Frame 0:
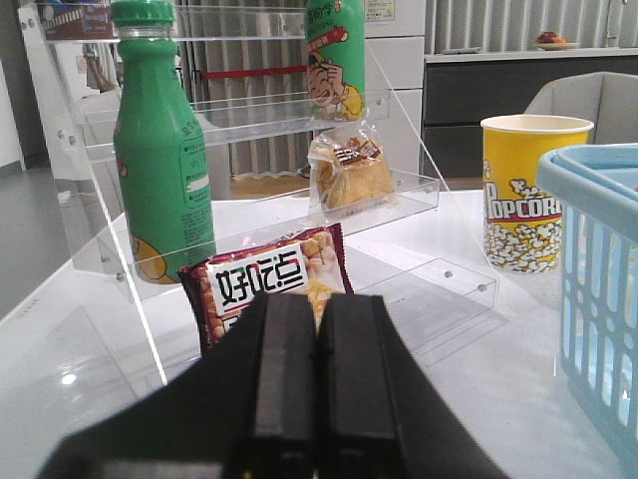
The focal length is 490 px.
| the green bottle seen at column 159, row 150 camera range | 349 mm. |
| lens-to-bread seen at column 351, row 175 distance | 483 mm. |
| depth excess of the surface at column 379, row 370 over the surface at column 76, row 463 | 27 mm. |
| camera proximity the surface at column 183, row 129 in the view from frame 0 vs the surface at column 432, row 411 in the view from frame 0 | The surface at column 432, row 411 in the view from frame 0. |
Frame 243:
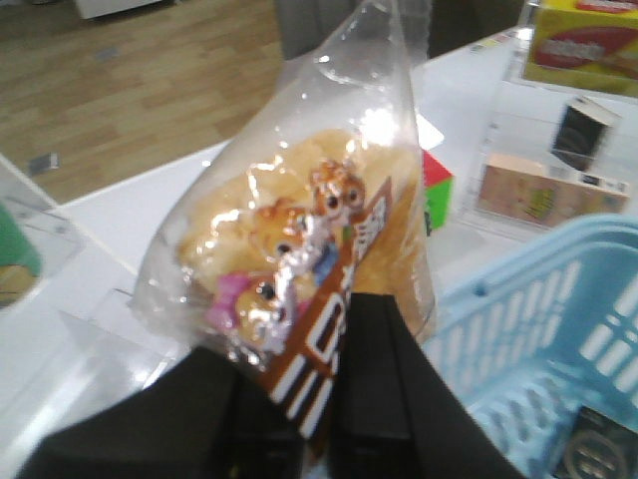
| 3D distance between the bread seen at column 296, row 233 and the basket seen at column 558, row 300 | 405 mm. |
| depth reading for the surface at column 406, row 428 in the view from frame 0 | 72 mm. |
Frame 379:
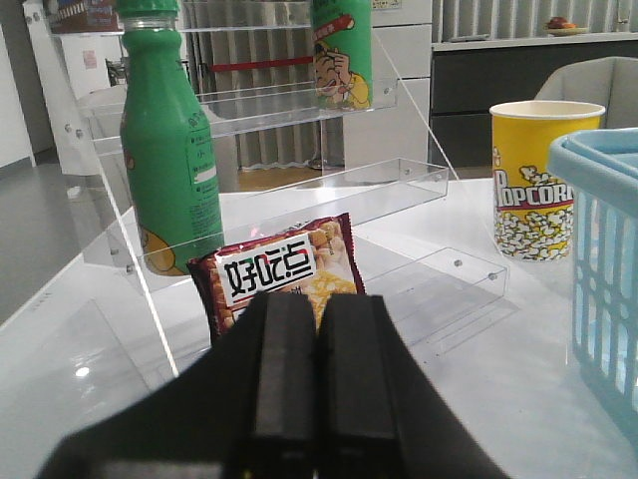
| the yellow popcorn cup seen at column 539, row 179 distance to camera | 547 mm. |
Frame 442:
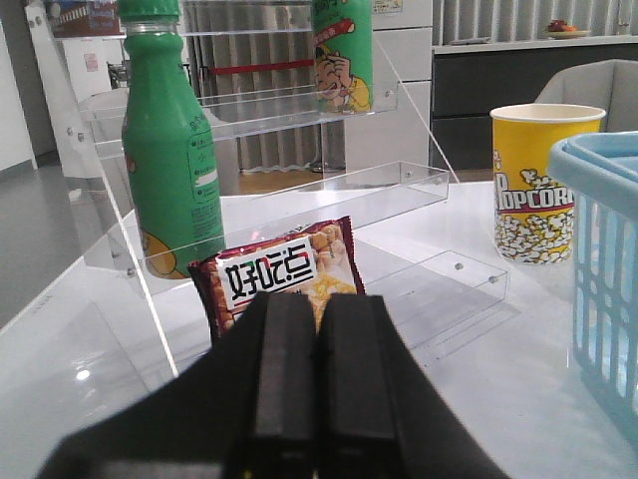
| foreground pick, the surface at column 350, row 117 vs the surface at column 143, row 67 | The surface at column 143, row 67. |
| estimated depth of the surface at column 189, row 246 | 372 mm. |
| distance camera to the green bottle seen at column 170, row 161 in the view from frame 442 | 353 mm. |
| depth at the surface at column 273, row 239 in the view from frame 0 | 413 mm. |
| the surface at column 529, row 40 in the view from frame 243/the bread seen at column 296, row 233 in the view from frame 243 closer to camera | The bread seen at column 296, row 233 in the view from frame 243. |
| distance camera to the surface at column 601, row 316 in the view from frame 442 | 347 mm. |
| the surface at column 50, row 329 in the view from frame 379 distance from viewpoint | 510 mm. |
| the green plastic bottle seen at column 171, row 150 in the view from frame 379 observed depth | 351 mm. |
